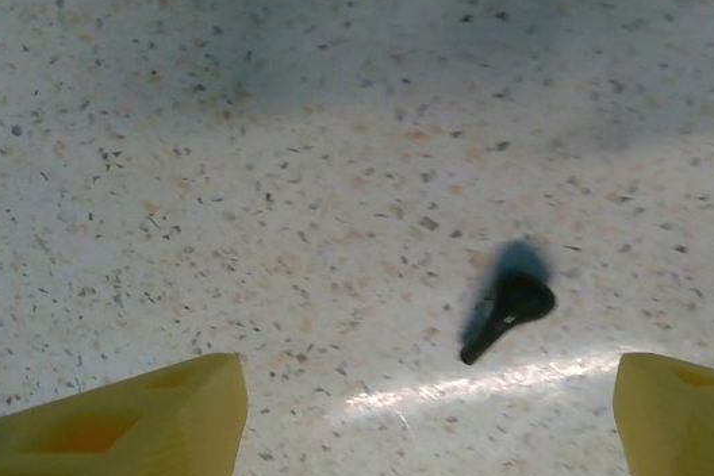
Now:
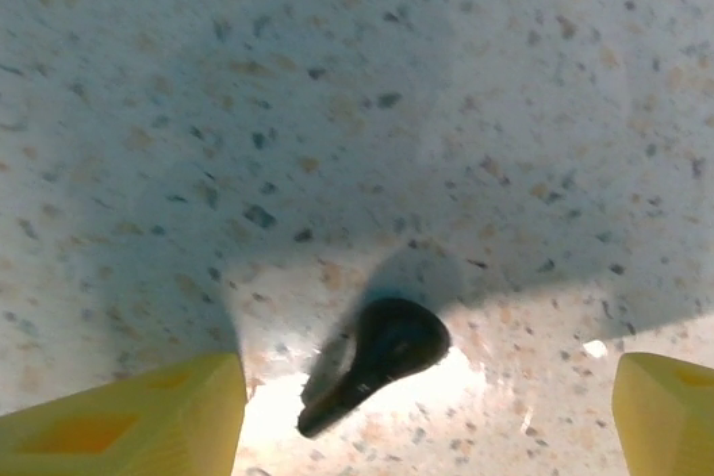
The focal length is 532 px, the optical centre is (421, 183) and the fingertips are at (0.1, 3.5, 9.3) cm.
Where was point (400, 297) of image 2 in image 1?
[521, 272]
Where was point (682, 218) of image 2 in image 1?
out of view
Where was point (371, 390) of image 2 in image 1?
[505, 331]
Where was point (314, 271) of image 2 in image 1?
[464, 256]
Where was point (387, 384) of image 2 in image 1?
[515, 327]
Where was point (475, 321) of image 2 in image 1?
[575, 287]
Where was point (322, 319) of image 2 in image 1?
[471, 287]
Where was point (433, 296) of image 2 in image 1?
[544, 271]
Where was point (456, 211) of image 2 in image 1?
[554, 213]
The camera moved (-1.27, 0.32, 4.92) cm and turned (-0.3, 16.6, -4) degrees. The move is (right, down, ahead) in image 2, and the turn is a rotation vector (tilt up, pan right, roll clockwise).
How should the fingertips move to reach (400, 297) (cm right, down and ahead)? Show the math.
Same point in image 1: (521, 272)
Lens distortion: small
Without the rotation = (521, 272) rotated by (0.3, -16.6, 4) degrees = (359, 270)
Parallax in x = 359 - 400 = -41 px
Pixels from centre = 359 - 421 = -62 px
Depth = (focal length × move right - pixels from centre × move ahead) / parallax = (532 × (-1.27) - (-62) × 4.92) / (-41) = (-675.64 - (-305.04)) / (-41) = -370.6 / (-41) = 9.0 cm
Right of the camera = (x - centre x) × depth / focal length = (400 - 421) × 9.0 / 532 = -0.4 cm
Down from the camera = (y - centre y) × depth / focal length = (297 - 183) × 9.0 / 532 = 1.9 cm
Offset = (right, down, depth) - fingertips = (-0.4, 1.9, 9.0) - (0.1, 3.5, 9.3) = (-0.5, -1.6, -0.3) cm
Between the fingers? maybe
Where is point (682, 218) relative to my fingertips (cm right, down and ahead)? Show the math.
Same point in image 1: out of view, so can't triangulate
Depth ≈ 9.7 cm
Right of the camera = (x - centre x) × depth / focal length = (682 - 421) × 9.7 / 532 = 4.8 cm
Down from the camera = (y - centre y) × depth / focal length = (218 - 183) × 9.7 / 532 = 0.6 cm
Offset = (right, down, depth) - fingertips = (4.8, 0.6, 9.7) - (0.1, 3.5, 9.3) = (4.7, -2.9, 0.4) cm
Between the fingers? no
